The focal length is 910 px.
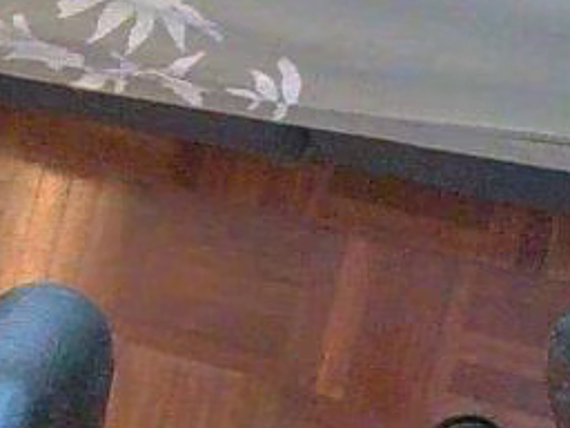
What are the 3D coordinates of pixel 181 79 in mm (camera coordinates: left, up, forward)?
(51, 66, 450)

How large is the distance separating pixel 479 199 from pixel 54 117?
1.132 feet

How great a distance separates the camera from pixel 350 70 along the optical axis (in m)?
0.401

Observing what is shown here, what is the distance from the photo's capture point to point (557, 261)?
0.677m

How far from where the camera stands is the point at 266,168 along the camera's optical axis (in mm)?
713

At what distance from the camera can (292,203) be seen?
2.323 ft

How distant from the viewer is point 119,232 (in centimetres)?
72.5

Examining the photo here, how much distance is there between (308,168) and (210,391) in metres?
0.191

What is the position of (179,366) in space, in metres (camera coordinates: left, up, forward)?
(0.085, -0.122, 0.709)

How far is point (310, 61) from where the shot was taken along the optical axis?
0.405m

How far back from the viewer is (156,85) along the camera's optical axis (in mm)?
460

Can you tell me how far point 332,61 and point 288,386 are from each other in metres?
0.357

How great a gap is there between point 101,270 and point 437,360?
276 mm

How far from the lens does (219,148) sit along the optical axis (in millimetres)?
720

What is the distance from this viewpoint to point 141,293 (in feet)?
2.357

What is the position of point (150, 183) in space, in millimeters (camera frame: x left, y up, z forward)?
(109, 23, 724)
